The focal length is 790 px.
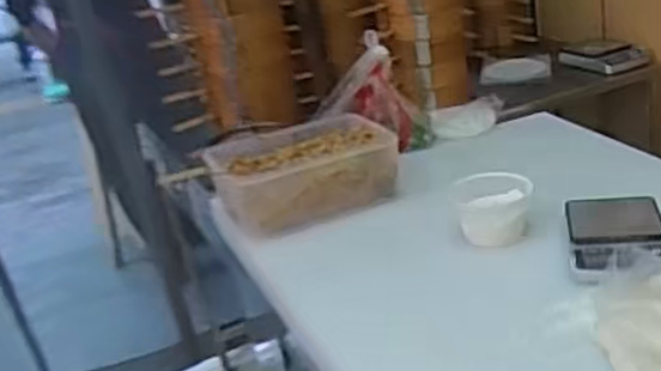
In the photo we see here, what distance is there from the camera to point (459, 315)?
110.8 centimetres

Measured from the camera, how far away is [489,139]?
1.755m

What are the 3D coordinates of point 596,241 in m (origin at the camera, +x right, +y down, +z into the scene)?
(0.397, 0.081, 1.138)

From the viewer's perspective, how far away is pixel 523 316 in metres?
1.057

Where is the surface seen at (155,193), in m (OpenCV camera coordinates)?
(-0.469, 0.030, 2.384)

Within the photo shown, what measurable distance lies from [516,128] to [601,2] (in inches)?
24.47

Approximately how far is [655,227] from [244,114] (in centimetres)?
101.0

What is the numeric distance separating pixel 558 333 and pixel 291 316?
0.423 meters

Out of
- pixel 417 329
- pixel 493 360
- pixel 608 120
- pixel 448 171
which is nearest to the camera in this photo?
pixel 493 360

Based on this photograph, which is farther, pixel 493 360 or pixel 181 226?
pixel 181 226

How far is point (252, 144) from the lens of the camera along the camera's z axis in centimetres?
160.9

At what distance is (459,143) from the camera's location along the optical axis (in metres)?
1.759

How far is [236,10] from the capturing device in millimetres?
1767

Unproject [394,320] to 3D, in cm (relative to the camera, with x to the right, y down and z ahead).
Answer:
(9.1, 19.2, 112.8)

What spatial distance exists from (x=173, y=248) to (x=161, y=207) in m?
0.121

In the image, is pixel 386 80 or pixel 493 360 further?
pixel 386 80

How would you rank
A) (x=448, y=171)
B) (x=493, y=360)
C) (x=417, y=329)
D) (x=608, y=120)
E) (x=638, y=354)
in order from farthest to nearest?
(x=608, y=120) → (x=448, y=171) → (x=417, y=329) → (x=493, y=360) → (x=638, y=354)

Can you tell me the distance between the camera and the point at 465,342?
3.440 feet

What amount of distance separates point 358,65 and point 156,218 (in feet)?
3.027

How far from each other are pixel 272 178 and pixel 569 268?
1.864 feet

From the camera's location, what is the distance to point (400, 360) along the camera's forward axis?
3.438ft

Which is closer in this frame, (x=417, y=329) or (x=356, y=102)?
(x=417, y=329)

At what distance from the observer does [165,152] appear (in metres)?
2.386
